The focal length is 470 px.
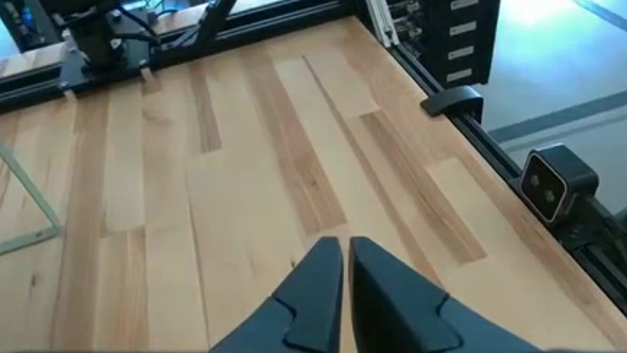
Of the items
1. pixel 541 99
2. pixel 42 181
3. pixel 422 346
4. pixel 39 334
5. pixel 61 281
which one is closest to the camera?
pixel 422 346

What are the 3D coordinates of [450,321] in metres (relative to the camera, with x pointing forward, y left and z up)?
(0.067, -0.019, -0.021)

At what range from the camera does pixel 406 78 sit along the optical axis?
1.908ft

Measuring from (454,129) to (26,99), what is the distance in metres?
0.602

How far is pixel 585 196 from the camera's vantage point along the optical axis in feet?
1.134

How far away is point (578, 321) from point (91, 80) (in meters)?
0.654

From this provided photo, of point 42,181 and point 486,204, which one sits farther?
point 42,181

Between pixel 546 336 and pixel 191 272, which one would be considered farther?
pixel 191 272

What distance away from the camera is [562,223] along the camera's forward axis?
1.214 ft

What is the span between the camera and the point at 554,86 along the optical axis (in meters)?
1.981

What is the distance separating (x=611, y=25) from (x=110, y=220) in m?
2.555

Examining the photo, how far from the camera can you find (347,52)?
0.651m

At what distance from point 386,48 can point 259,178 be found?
0.284 m

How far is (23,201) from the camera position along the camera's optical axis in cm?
51.8

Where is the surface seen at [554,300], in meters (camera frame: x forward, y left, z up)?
(0.340, -0.174, -0.089)

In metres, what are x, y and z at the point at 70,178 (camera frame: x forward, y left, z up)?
(0.537, 0.284, -0.003)

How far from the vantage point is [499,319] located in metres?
0.336

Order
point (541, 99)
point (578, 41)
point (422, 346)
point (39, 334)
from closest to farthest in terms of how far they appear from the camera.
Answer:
point (422, 346) → point (39, 334) → point (541, 99) → point (578, 41)

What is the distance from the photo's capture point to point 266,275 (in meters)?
0.394

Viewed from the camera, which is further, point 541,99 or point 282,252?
point 541,99

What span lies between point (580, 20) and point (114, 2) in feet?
7.848

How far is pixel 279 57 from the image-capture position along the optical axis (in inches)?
26.55

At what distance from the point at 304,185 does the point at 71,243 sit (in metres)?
0.239
